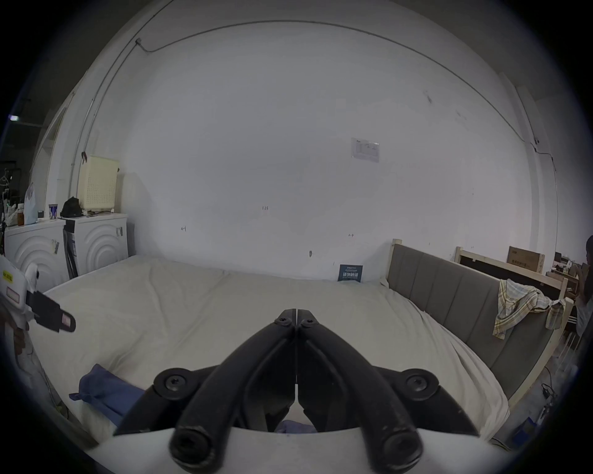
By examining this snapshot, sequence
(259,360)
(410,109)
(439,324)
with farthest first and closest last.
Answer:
(410,109) > (439,324) > (259,360)

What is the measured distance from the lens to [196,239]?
1.19 m

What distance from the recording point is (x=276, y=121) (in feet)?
3.58

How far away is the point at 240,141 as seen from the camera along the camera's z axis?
1.11 metres

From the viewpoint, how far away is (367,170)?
1143 millimetres

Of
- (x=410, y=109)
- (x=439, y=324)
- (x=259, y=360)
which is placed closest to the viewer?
(x=259, y=360)

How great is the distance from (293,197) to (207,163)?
70.0 cm

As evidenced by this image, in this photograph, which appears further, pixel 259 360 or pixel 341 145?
pixel 341 145

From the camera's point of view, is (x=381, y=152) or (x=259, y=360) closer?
(x=259, y=360)

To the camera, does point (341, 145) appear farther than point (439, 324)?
Yes

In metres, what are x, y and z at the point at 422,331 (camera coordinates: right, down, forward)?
(0.522, 0.389, 0.531)

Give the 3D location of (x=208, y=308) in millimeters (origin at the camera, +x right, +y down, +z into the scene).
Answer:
(-379, 305, 653)

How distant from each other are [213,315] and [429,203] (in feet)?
5.44

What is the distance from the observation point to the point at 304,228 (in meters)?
1.19

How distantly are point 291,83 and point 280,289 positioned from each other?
4.988 ft

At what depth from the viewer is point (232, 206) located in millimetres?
1165

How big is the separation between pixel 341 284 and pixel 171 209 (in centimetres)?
140.4

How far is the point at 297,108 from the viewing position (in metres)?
1.08

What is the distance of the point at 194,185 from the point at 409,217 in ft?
5.49

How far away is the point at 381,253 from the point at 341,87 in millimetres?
1377

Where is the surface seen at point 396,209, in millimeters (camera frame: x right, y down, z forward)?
(759, -207, 1179)

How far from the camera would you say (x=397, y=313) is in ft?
2.29

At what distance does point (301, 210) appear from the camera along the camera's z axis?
117.5 cm
